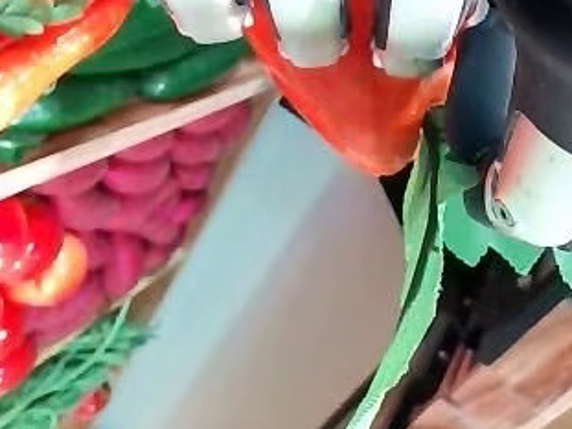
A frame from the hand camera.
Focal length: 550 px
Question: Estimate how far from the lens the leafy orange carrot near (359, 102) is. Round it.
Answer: 14 centimeters

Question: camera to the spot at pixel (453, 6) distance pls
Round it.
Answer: 10 centimeters

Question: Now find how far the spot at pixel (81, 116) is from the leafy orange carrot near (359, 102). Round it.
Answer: 39 centimeters

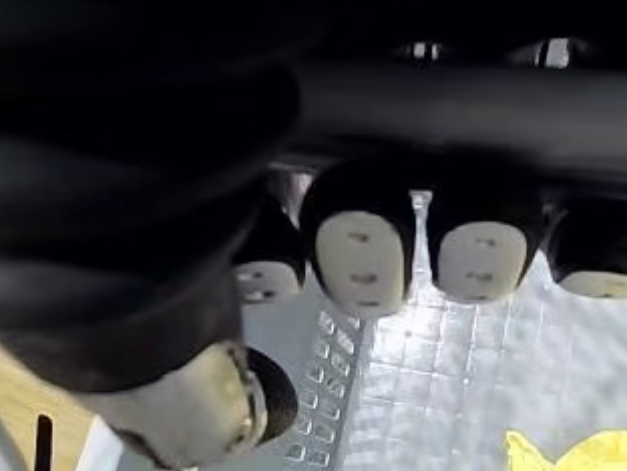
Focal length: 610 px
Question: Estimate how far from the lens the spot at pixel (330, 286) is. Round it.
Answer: 10 centimeters

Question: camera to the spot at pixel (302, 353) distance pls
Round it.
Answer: 28 centimeters

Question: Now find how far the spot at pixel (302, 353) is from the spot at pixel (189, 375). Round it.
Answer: 21 centimeters

